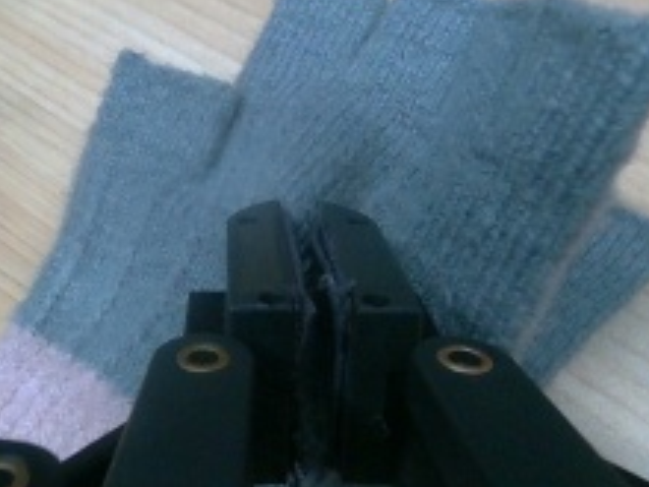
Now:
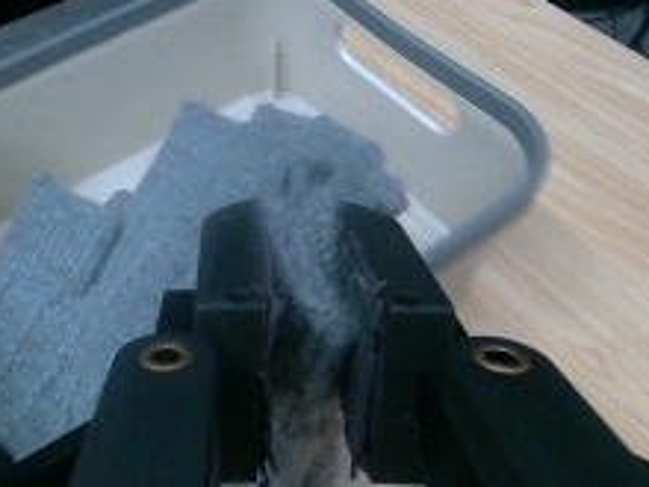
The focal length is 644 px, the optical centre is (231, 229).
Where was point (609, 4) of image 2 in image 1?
out of view
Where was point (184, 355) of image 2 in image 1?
on the gripper
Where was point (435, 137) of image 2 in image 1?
out of view
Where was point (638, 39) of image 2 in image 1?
out of view
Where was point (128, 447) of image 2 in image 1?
on the gripper
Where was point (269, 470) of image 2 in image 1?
on the gripper
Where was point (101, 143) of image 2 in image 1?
out of view
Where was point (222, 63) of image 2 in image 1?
out of view
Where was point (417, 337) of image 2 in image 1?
on the gripper
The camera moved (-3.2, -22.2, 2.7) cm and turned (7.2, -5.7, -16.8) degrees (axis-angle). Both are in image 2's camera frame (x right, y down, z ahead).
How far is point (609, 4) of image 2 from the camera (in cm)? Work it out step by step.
Match in image 1: out of view, so can't triangulate
Depth ≈ 136.9 cm
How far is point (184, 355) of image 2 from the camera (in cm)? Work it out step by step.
Match in image 1: it moves with the camera, so can't triangulate
Depth ≈ 7.0 cm
